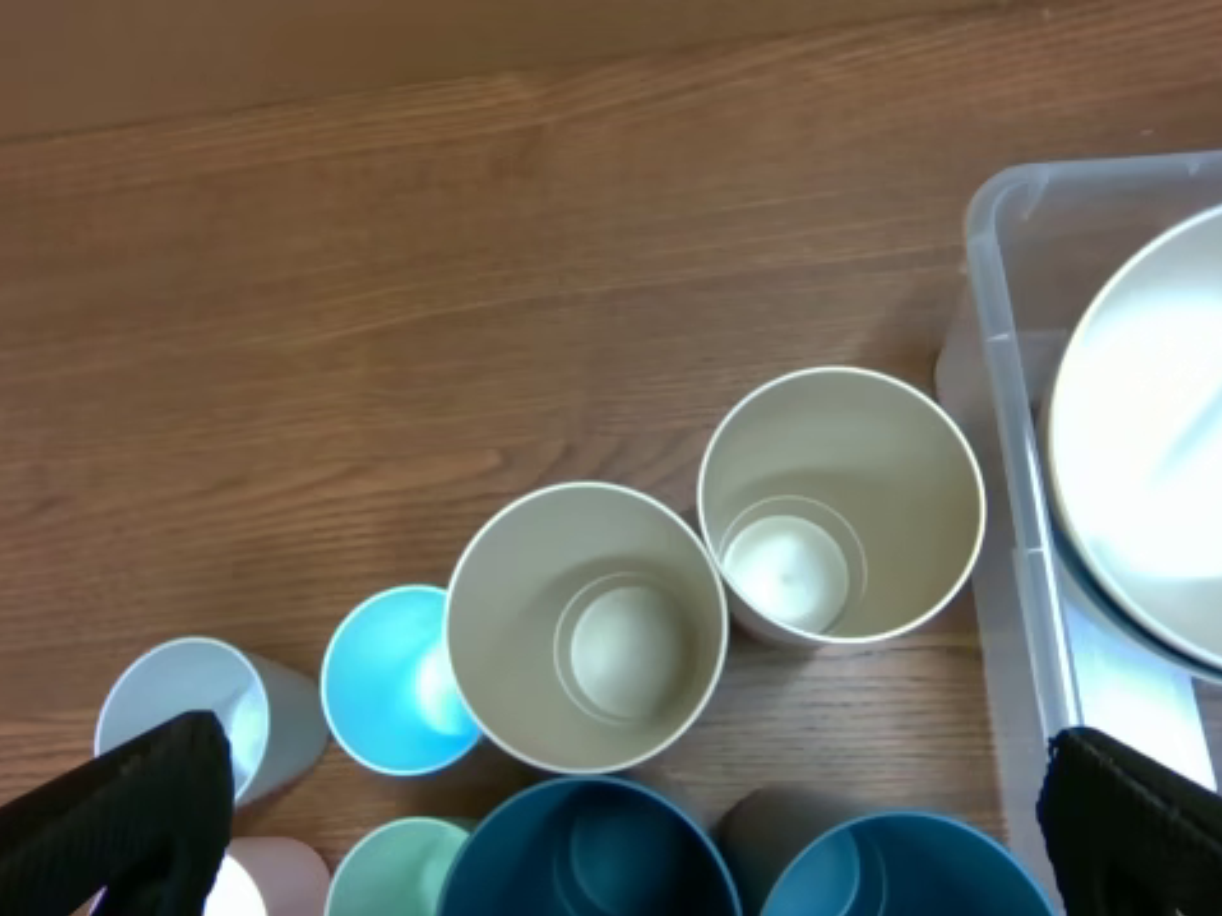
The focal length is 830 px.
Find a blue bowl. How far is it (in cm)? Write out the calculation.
Position in the image: (404, 728)
Opposite edges: (371, 598), (414, 774)
Apparent size = √((414 - 371)² + (774 - 598)²) = 181 px
Real size ≈ 7.6 cm
Distance = focal length × real size / apparent size = 830 × 7.6 / 181 = 34.9 cm
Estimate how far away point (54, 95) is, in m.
0.515
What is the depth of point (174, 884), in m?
0.084
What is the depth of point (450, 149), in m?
0.517
